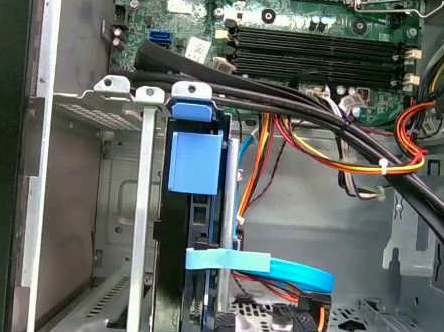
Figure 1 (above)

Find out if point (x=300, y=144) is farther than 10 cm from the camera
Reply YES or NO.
YES
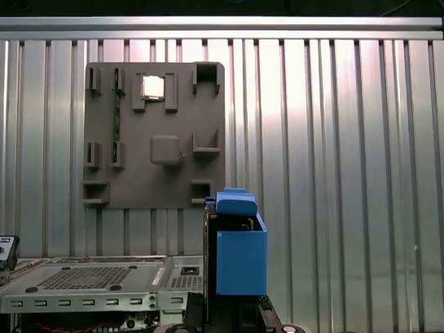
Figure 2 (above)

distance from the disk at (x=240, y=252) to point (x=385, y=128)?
~46.0 cm
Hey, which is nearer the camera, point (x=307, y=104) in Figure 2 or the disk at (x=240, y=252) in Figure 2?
the disk at (x=240, y=252) in Figure 2
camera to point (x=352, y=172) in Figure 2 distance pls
~49.1 cm
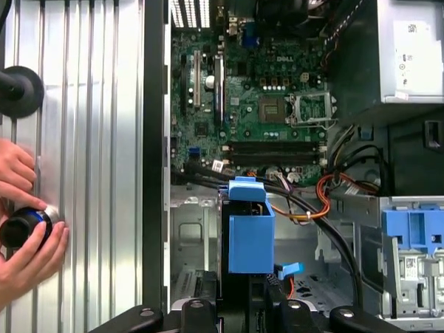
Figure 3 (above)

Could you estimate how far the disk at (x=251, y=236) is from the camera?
~12.6 cm
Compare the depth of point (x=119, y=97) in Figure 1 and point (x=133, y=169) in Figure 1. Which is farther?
point (x=133, y=169) in Figure 1
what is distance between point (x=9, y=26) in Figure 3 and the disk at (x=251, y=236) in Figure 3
~56.0 cm
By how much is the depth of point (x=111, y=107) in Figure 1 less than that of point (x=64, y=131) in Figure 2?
25.8 cm
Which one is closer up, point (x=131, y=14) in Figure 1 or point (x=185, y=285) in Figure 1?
point (x=185, y=285) in Figure 1
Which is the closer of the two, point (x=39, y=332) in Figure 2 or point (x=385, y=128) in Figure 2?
point (x=39, y=332) in Figure 2
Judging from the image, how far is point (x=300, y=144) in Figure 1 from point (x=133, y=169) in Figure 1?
~14.6 cm
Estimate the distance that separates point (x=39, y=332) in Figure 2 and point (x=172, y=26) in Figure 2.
~46.7 cm
